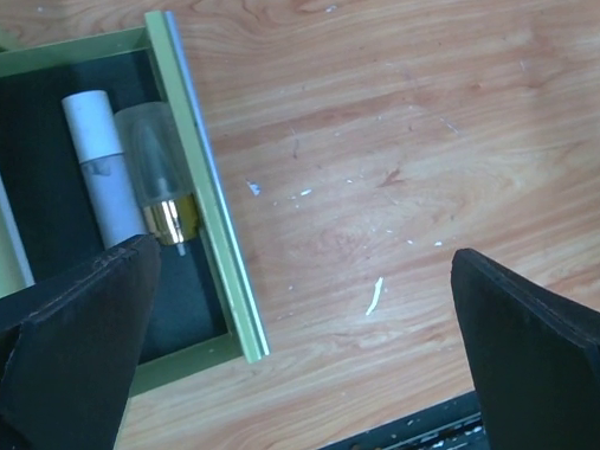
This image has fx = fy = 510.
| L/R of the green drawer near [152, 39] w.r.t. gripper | left |
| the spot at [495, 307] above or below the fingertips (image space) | below |
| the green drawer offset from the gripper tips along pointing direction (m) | 0.201 |
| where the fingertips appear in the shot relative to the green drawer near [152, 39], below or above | below |
